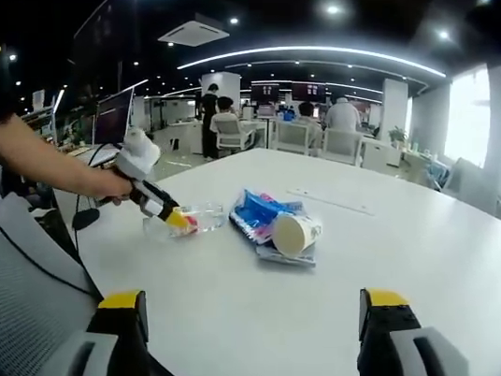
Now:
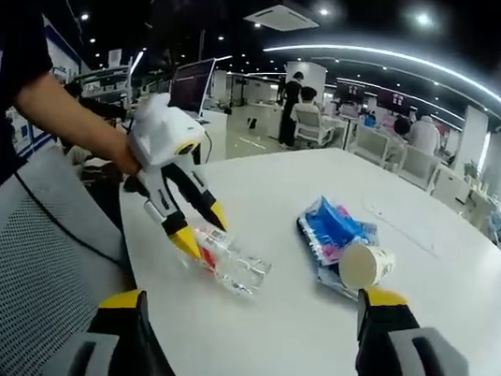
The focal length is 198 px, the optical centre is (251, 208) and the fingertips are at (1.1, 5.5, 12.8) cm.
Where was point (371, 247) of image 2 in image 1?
[295, 216]
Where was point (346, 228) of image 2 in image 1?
[271, 209]
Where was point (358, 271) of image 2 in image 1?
[290, 240]
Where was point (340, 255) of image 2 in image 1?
[271, 231]
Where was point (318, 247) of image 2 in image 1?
[251, 231]
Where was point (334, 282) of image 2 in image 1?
[272, 253]
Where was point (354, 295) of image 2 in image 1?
[293, 259]
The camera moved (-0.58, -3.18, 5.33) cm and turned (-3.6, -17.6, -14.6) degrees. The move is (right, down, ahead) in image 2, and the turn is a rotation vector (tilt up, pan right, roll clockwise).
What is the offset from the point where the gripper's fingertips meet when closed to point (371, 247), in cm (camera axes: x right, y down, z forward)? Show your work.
Same point in image 1: (295, 216)
Lens distortion: too large to triangulate
Estimated depth ≈ 24.4 cm
Right of the camera ≈ 17.4 cm
Down from the camera ≈ 5.7 cm
Offset = (right, down, depth) - fingertips = (17.4, 5.7, 24.4) - (1.1, 5.5, 12.8) = (16.3, 0.2, 11.6) cm
Is that point where the fingertips would close? no
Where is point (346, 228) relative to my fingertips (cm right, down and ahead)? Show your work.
Same point in image 1: (271, 209)
Lens distortion: too large to triangulate
Estimated depth ≈ 31.1 cm
Right of the camera ≈ 16.3 cm
Down from the camera ≈ 3.5 cm
Offset = (right, down, depth) - fingertips = (16.3, 3.5, 31.1) - (1.1, 5.5, 12.8) = (15.2, -2.0, 18.3) cm
Is that point where the fingertips would close? no
